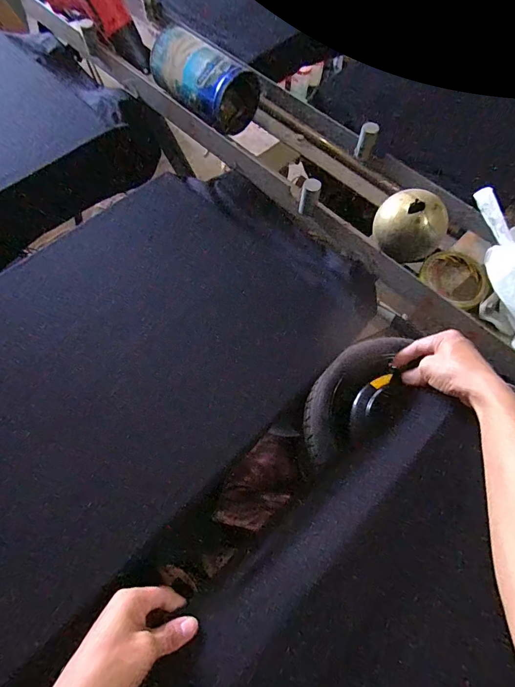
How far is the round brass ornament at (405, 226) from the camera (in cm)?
52.1
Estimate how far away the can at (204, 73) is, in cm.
70.1
